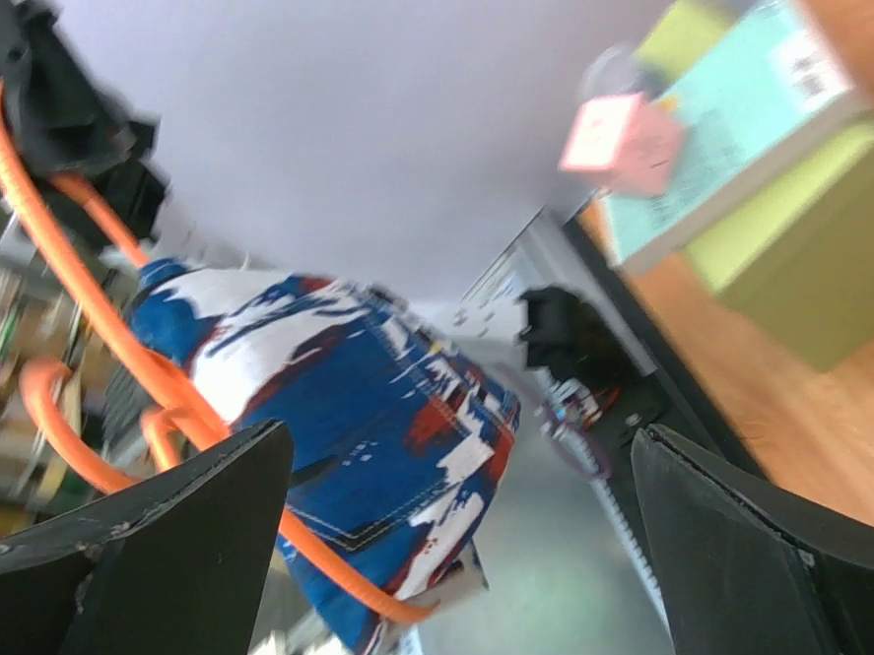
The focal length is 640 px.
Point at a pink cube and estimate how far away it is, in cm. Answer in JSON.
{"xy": [623, 149], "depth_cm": 46.4}
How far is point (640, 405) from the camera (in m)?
0.69
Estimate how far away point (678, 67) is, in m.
0.54
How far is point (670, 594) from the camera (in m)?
0.12
